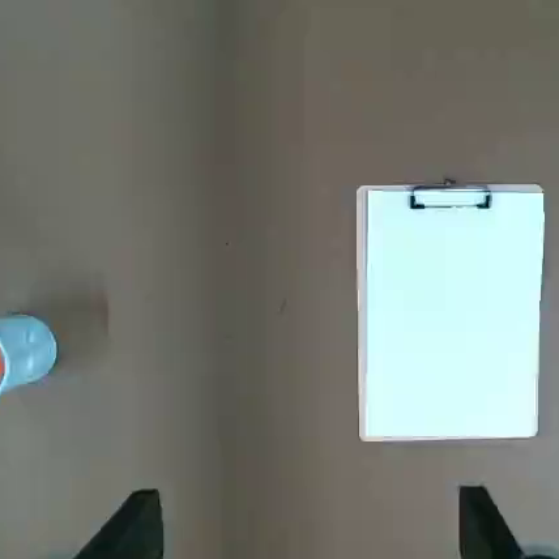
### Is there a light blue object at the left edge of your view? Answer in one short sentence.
Yes, a light blue object is at the left edge.

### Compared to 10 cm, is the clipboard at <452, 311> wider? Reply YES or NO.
YES

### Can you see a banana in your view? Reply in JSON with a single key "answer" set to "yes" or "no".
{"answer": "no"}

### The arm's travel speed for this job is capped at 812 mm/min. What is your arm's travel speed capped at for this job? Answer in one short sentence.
My arm's travel speed is capped at 812 mm/min.

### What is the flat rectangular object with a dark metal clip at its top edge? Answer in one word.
Clipboard

